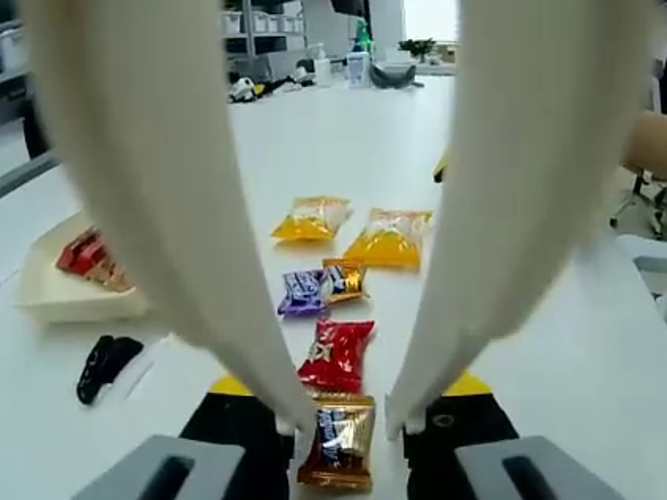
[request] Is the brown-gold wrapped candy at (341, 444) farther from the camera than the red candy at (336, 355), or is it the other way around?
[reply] red candy
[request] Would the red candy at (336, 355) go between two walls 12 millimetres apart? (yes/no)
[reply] no
